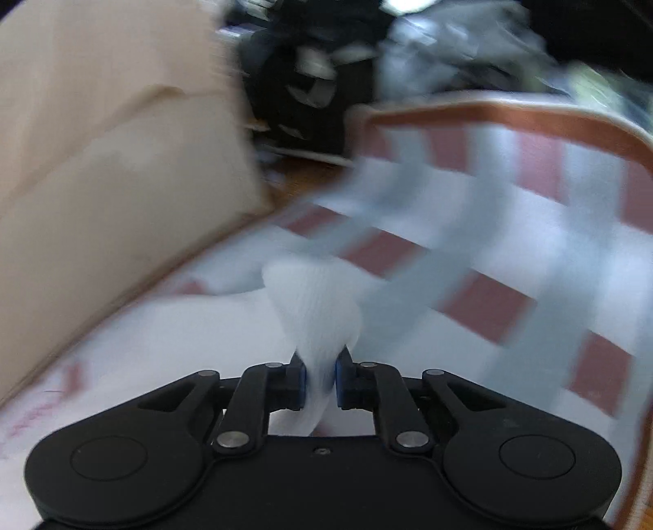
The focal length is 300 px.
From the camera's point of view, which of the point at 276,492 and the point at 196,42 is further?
the point at 196,42

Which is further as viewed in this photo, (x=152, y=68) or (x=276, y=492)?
(x=152, y=68)

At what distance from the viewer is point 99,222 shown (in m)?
0.307

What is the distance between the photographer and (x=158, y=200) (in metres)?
0.355

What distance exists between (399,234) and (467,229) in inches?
2.89

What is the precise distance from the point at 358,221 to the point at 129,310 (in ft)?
1.008

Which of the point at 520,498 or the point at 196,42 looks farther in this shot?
the point at 196,42

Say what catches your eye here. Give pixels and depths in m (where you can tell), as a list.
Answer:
- white garment (318,309)
- blanket (489,253): 0.254 m

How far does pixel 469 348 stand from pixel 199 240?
379 millimetres

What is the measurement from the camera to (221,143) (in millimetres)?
385

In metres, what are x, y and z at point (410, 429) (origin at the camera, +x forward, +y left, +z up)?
(0.060, -0.020, -0.033)

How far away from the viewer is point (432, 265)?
10.43 inches

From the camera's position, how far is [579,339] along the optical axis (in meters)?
0.167

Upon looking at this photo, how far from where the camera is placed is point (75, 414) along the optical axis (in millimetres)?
223

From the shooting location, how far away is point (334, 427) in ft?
0.566

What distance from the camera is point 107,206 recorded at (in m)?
0.307

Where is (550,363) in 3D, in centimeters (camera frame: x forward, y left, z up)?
(16.4, -16.1, -5.7)

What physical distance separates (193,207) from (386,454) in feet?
1.376
